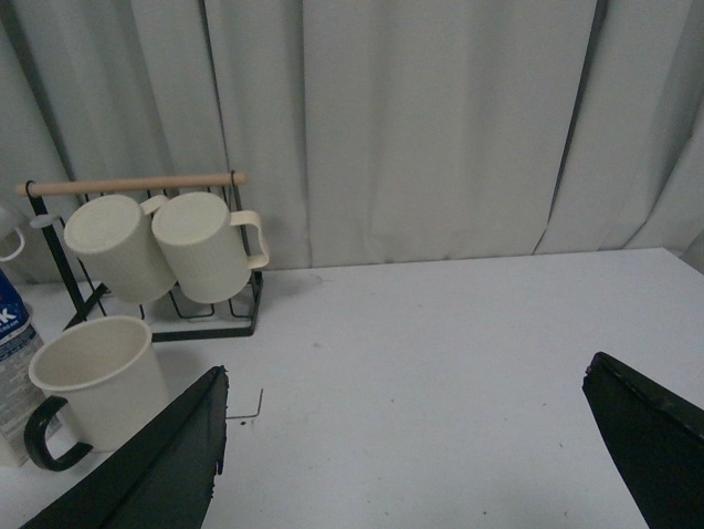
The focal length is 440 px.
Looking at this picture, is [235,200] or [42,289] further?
[42,289]

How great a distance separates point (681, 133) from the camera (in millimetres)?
562

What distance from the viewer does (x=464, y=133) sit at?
537mm

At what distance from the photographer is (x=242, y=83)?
1.575ft

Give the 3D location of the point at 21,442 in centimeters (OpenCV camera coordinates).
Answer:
(-28.0, 15.0, 36.8)

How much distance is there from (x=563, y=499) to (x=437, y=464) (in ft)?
0.32

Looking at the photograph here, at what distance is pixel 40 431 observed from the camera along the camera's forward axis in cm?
31.8

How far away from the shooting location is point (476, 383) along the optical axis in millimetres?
444

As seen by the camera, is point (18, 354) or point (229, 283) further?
point (229, 283)

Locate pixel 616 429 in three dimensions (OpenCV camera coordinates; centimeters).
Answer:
(5.4, 3.4, 8.8)

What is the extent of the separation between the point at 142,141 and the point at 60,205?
116 mm

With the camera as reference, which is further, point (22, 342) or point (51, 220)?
point (51, 220)

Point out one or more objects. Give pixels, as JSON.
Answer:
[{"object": "cup", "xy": [93, 381]}]

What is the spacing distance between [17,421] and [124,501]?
389mm

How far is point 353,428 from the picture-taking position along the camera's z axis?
400 mm

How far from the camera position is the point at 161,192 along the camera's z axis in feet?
1.64

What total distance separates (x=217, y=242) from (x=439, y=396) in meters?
0.26

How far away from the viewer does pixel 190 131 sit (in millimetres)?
506
